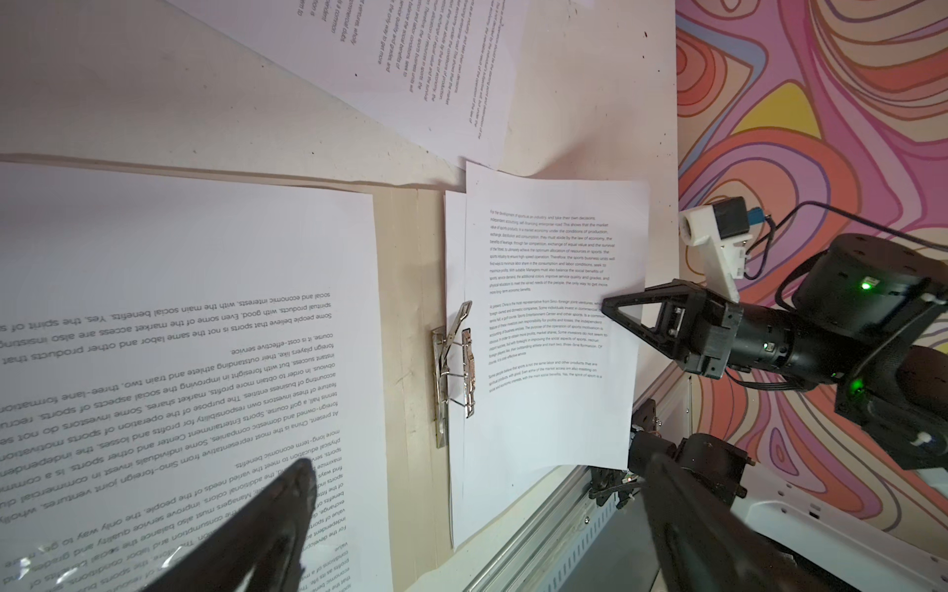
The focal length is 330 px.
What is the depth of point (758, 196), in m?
0.575
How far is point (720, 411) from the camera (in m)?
0.710
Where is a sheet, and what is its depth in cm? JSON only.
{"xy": [192, 342], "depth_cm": 17.7}
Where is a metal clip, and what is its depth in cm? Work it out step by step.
Pixel: (442, 340)
Opposite edges: (434, 375), (474, 373)
Apparent size = sqrt((474 - 434)^2 + (375 - 373)^2) = 40 px
True size: about 3.7 cm
Depth = focal length * true size / apparent size = 330 * 3.7 / 40 = 30.5 cm
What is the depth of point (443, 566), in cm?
30.4
